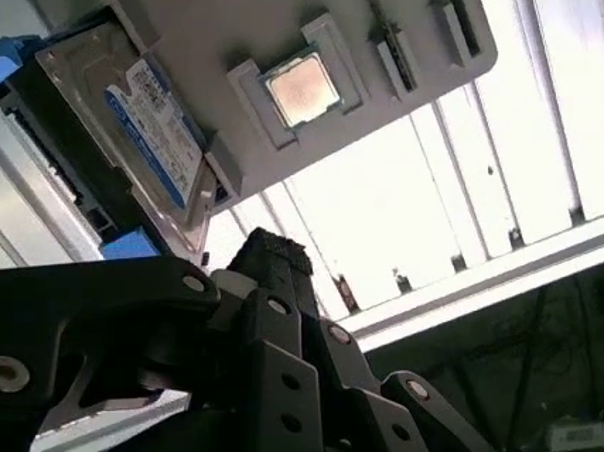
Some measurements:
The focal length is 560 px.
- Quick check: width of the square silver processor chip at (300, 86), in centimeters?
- 3.3 centimeters
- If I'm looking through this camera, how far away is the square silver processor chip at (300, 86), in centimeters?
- 31.4 centimeters
